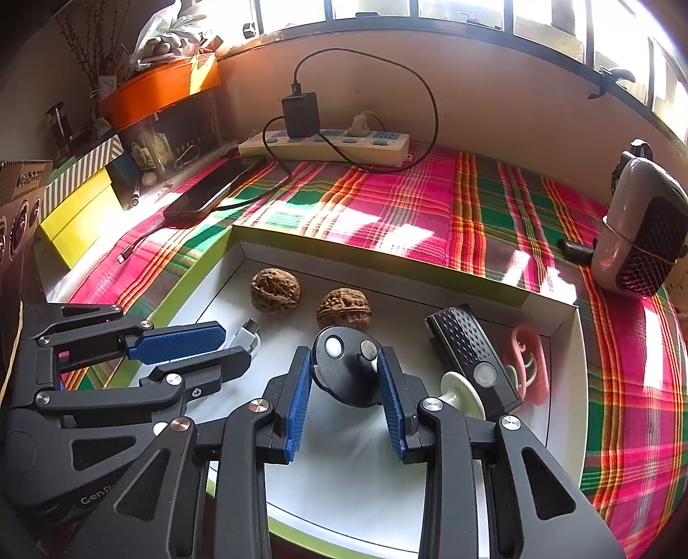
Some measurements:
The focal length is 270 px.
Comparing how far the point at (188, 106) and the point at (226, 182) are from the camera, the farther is the point at (188, 106).
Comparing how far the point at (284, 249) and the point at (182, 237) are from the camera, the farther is the point at (182, 237).
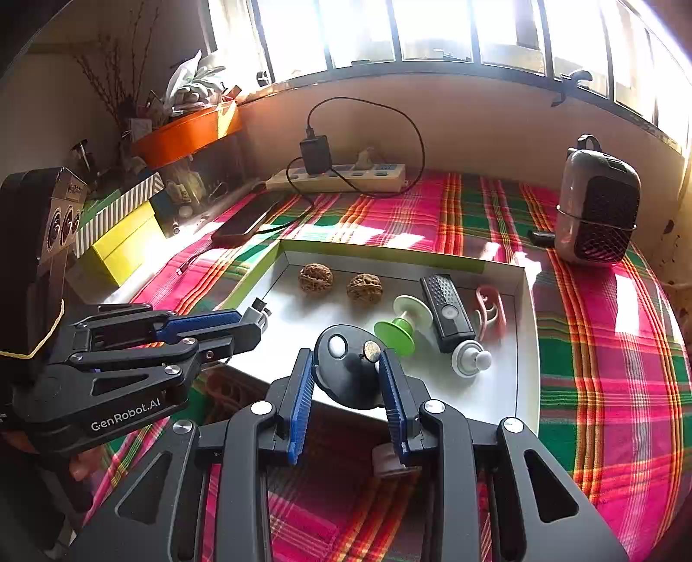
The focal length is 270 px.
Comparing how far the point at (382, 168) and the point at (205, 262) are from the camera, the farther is the point at (382, 168).
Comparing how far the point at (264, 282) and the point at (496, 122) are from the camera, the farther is the point at (496, 122).
